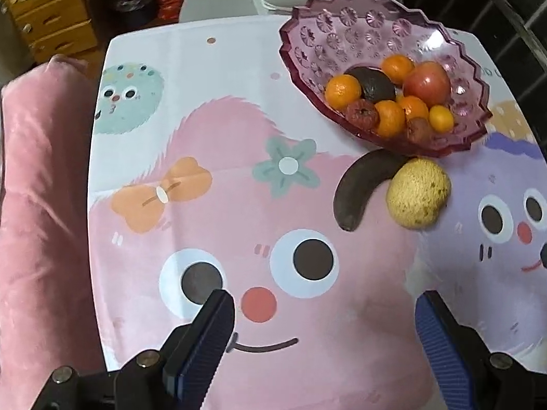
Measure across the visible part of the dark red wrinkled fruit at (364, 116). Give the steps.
Real size ≈ 3.3 cm
Endpoints: (351, 103), (374, 127)
Size in the image = sqrt((374 - 351)^2 + (127 - 103)^2) = 33 px
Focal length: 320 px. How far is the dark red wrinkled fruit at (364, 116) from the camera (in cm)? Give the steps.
Depth = focal length * real size / size in the image = 320 * 3.3 / 33 = 32.0 cm
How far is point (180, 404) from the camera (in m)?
0.067
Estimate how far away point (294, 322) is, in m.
0.292
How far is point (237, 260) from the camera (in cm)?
29.9
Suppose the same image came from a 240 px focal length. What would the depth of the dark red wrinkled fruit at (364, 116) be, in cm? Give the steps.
Depth = focal length * real size / size in the image = 240 * 3.3 / 33 = 24.0 cm
